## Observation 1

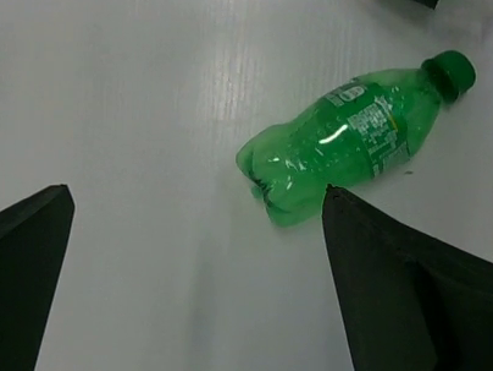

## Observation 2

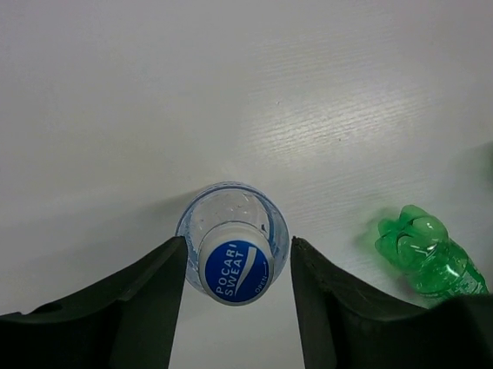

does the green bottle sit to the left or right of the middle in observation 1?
Right.

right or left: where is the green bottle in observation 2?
Right.

